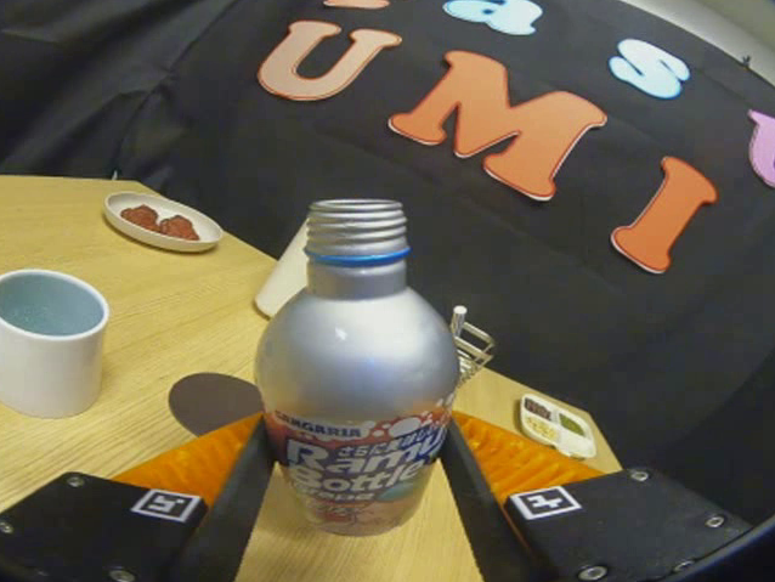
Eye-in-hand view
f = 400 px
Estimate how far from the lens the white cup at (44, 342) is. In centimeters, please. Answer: approx. 15.1 cm
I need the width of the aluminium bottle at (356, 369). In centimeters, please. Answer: approx. 5.9 cm
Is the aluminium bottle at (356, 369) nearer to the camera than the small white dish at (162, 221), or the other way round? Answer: the aluminium bottle
